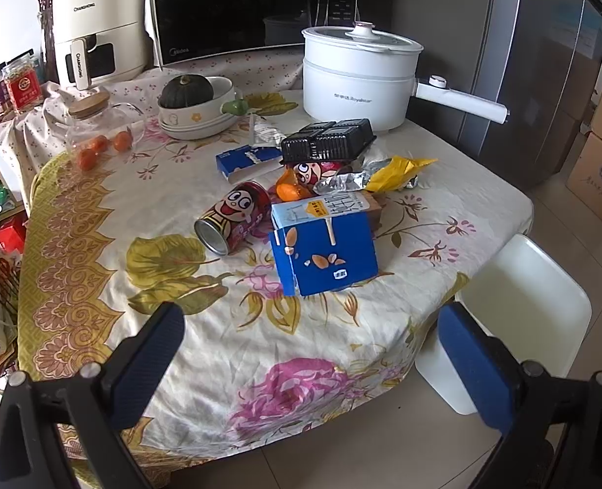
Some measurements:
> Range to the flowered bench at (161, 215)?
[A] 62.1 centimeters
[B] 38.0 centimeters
B
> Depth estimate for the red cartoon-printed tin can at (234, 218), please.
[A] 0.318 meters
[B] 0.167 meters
A
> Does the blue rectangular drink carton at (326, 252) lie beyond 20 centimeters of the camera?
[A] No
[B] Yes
B
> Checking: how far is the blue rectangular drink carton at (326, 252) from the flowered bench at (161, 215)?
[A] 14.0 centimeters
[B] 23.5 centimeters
B
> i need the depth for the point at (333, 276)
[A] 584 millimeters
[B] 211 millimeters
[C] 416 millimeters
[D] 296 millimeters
D
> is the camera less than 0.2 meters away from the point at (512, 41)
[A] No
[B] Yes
A
